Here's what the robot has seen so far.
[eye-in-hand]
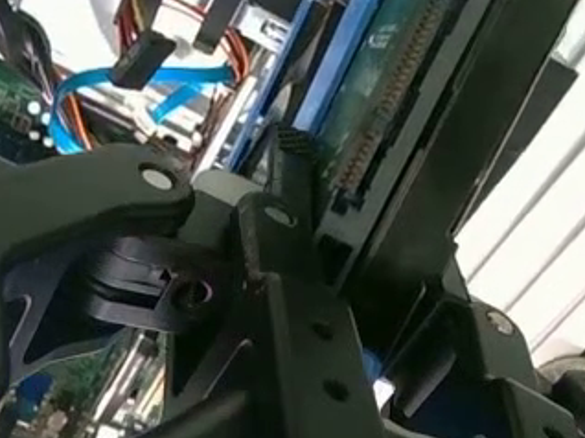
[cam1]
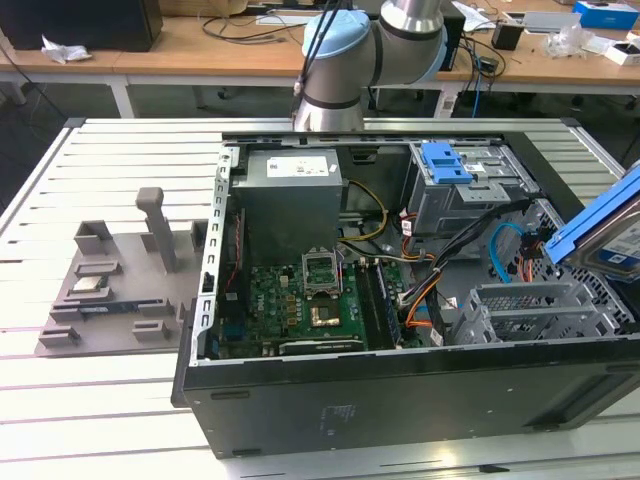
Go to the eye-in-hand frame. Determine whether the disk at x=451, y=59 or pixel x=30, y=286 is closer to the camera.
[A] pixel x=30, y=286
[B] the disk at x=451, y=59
[A]

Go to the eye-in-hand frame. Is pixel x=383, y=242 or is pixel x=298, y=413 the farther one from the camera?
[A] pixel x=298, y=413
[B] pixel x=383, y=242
[B]

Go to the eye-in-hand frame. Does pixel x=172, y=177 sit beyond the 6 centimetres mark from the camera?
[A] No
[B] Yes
[B]

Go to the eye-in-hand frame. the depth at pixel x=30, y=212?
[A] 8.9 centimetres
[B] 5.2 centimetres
[A]

